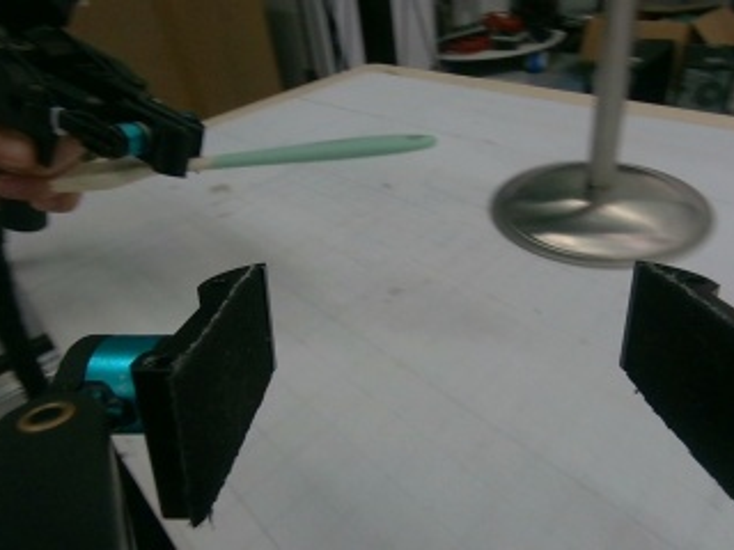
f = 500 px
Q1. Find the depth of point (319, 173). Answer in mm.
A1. 461

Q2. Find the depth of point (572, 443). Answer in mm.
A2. 200

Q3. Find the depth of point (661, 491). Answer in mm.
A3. 178

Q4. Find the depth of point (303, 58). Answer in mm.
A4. 2345

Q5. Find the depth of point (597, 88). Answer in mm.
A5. 300

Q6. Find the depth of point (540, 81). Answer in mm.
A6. 2699

